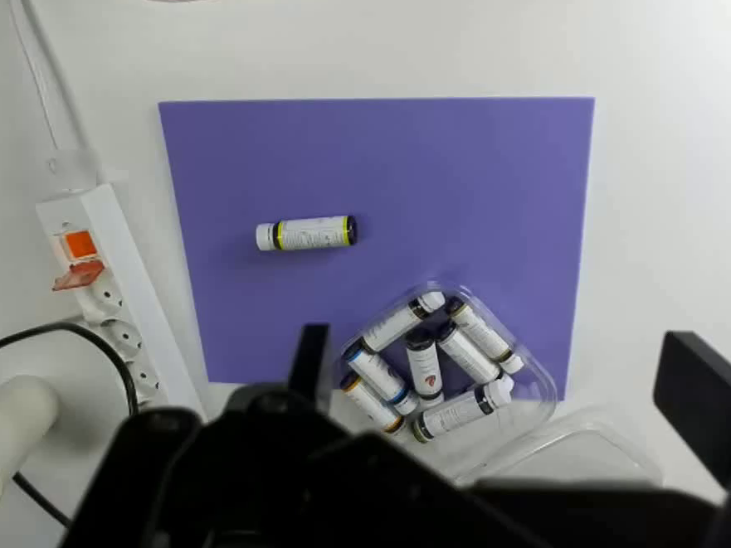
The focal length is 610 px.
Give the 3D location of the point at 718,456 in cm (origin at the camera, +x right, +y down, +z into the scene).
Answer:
(7.7, 4.0, 13.0)

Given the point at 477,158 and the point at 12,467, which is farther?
the point at 12,467

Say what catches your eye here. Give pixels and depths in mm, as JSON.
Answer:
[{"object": "flat purple mat", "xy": [431, 161], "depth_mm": 462}]

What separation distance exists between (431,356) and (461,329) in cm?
3.3

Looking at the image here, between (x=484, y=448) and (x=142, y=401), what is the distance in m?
0.319

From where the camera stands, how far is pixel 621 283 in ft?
1.572

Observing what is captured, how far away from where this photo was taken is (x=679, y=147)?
0.431 metres

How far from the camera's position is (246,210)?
50.4cm

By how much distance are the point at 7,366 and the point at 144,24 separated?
37.4cm

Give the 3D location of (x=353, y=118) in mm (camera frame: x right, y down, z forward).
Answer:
(-9, -117, 458)

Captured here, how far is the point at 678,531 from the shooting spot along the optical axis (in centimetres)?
8.5

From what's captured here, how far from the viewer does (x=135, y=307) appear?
526 millimetres

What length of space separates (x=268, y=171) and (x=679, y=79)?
1.003ft

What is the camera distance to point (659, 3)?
39.6 centimetres

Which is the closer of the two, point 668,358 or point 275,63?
point 668,358

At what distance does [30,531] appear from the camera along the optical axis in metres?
0.716

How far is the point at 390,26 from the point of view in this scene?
0.428 m

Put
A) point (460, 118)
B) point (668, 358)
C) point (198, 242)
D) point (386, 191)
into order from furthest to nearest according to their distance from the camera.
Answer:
point (198, 242) → point (386, 191) → point (460, 118) → point (668, 358)
